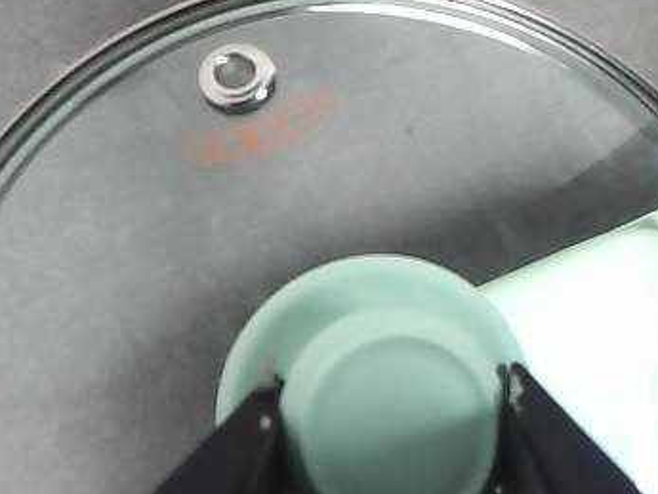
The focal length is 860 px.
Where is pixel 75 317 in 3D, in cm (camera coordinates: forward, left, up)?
(39.9, 11.2, -3.1)

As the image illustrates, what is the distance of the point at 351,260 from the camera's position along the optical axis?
0.125m

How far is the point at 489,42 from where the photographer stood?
6.41 inches

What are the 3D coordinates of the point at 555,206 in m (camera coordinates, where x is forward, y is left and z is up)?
(0.399, -0.106, 0.019)

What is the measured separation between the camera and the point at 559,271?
317 millimetres

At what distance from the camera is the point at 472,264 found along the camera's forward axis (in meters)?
0.396

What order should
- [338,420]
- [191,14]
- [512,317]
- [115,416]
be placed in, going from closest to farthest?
1. [338,420]
2. [191,14]
3. [512,317]
4. [115,416]

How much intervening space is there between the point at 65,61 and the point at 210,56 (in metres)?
0.285

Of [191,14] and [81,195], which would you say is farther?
[81,195]

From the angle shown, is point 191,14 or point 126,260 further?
point 126,260

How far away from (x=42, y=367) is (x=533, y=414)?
331 mm

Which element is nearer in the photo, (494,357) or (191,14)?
(494,357)

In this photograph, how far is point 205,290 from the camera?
0.402 m

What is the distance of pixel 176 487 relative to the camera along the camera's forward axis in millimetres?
92

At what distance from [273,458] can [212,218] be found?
31.0 centimetres

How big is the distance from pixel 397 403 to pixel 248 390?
26 mm

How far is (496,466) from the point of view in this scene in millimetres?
108

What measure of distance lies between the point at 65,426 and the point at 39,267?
0.071 m

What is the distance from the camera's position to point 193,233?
409 millimetres

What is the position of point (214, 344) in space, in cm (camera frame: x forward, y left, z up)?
(39.7, 5.1, -4.3)

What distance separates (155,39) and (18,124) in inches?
1.09

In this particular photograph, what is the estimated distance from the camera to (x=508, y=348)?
0.121 m

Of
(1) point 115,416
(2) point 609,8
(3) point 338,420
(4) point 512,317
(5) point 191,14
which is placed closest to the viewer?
(3) point 338,420
